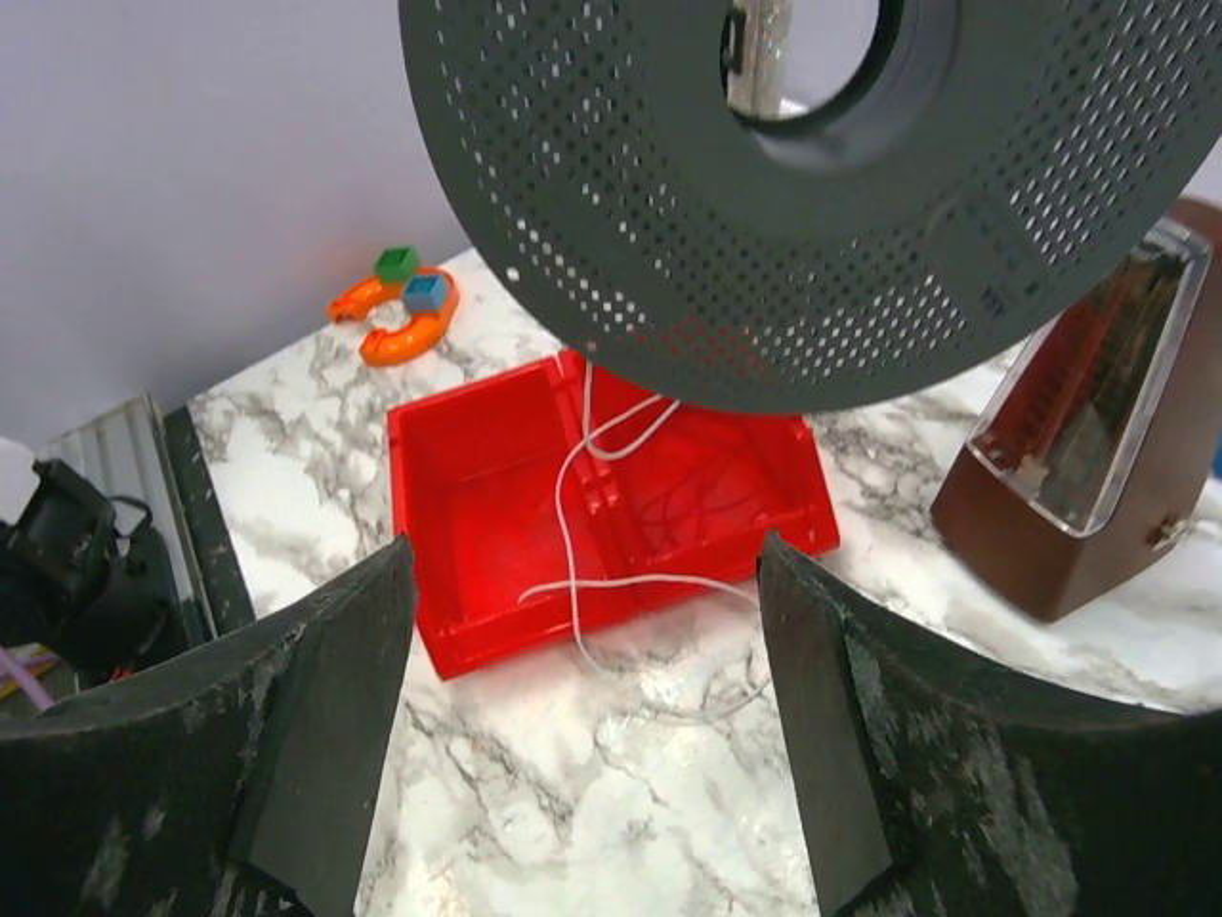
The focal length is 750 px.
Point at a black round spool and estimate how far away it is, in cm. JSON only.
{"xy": [829, 258], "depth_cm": 19.9}
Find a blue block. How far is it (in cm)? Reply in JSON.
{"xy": [426, 295], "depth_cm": 66.7}
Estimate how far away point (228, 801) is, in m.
0.077
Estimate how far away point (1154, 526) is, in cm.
37.6
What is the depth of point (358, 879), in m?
0.115
